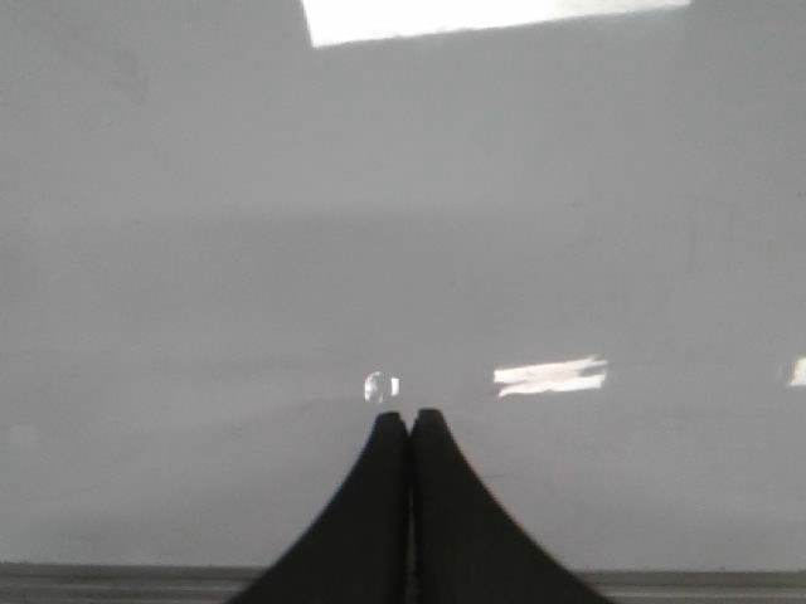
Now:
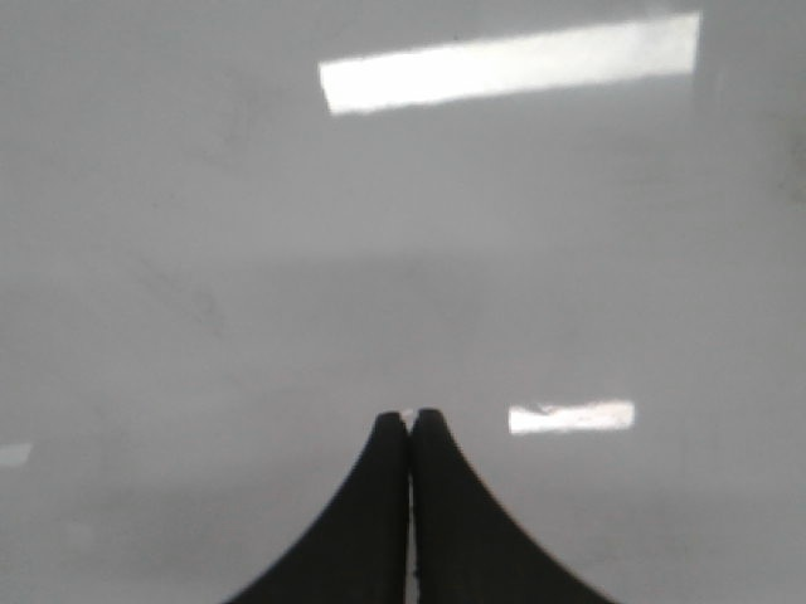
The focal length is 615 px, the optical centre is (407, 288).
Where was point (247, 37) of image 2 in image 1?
out of view
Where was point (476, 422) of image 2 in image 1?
[446, 209]
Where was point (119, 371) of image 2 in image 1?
[18, 147]
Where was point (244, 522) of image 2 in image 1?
[170, 325]
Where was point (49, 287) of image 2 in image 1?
out of view
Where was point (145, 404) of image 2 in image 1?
[50, 186]
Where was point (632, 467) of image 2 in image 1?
[626, 260]
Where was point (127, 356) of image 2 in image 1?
[29, 129]
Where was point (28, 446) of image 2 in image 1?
out of view
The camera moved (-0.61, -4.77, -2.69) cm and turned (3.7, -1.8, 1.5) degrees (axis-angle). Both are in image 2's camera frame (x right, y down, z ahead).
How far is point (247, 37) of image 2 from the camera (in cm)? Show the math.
Match in image 1: out of view, so can't triangulate
Estimated depth ≈ 19.3 cm
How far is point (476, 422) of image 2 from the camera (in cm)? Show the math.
Match in image 1: (446, 209)
Lens distortion: small
With the camera's turn undone = (446, 209) rotated by (-3.7, 1.8, -1.5) degrees = (464, 248)
Disparity in y = 248 − 422 = -174 px
Pixels from centre = 248 − 288 = -40 px
Depth = (focal length × move down − pixels from centre × move ahead) / disparity = (615 × (-4.77) − (-40) × (-2.69)) / (-174) = (-2933.55 − 107.6) / (-174) = -3041.15 / (-174) = 17.5 cm
